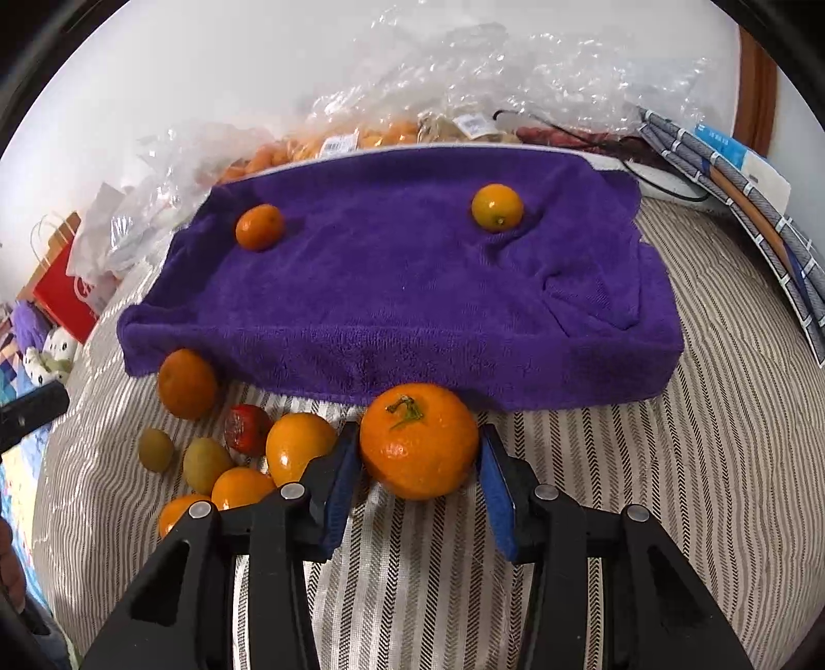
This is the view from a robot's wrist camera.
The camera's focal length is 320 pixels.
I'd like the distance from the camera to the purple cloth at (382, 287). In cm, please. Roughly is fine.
18
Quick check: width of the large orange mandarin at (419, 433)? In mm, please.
40
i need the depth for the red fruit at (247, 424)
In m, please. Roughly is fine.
0.12
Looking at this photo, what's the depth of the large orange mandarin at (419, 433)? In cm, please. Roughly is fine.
10
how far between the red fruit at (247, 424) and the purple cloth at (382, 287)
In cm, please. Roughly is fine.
10
